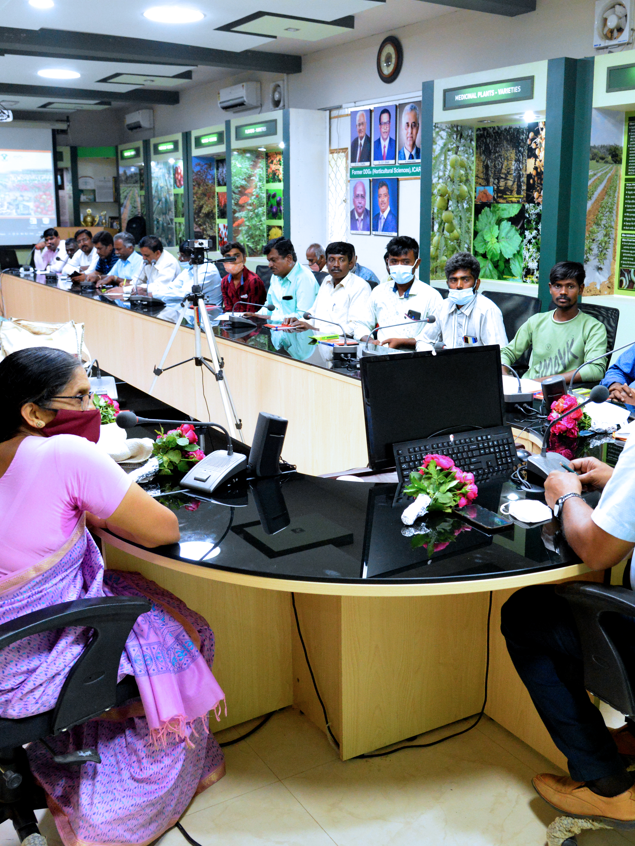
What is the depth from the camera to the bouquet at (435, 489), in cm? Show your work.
Opposite edges: (402, 490), (477, 490)
Real size parallel to the image plane ≈ 20.2 cm
Size in pixels = 477 - 402 = 75 px
Focal length ≈ 840 px
Depth = focal length × real size / size in pixels = 840 × 20.2 / 75 = 226.2 cm
